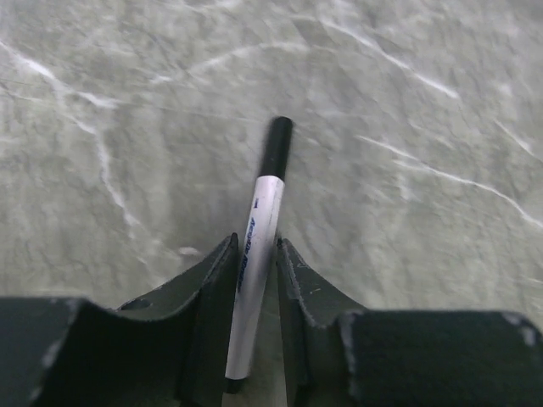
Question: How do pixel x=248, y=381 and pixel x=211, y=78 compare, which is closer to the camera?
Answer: Pixel x=248, y=381.

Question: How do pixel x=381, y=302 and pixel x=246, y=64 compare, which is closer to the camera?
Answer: Pixel x=381, y=302.

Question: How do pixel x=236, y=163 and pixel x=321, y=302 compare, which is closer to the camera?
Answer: Pixel x=321, y=302.

